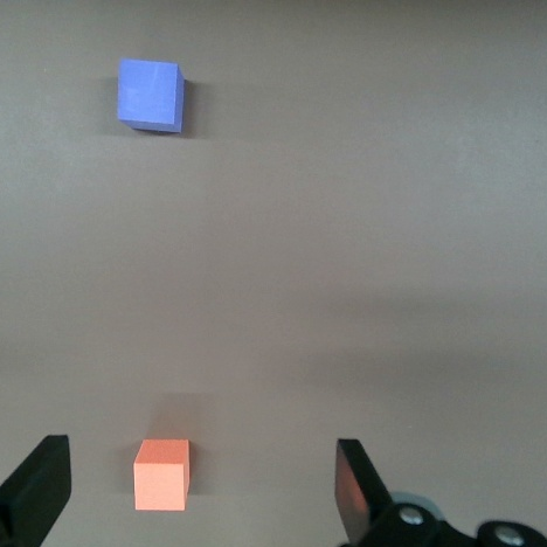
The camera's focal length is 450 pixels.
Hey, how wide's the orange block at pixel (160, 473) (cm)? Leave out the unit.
6.8
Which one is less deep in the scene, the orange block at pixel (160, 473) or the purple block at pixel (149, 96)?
purple block
